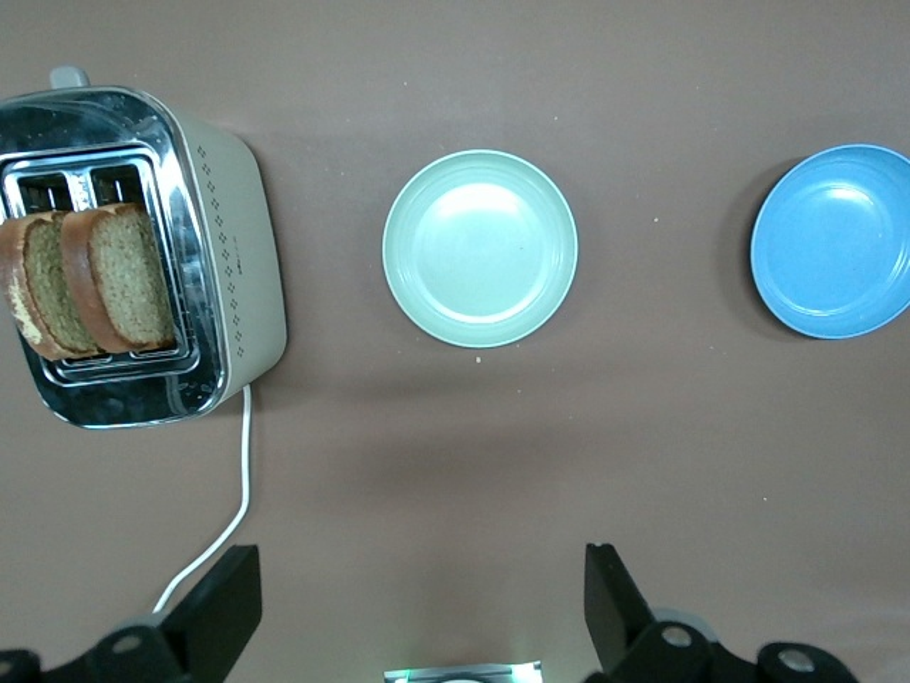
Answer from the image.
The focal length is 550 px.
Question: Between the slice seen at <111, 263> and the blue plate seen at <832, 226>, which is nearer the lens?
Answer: the slice

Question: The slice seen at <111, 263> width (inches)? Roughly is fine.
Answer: about 3 inches

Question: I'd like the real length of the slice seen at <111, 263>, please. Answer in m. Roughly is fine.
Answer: about 0.10 metres

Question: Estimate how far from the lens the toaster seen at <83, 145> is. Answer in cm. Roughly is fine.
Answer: about 38 centimetres

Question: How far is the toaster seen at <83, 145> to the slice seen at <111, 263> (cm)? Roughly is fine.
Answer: about 9 centimetres

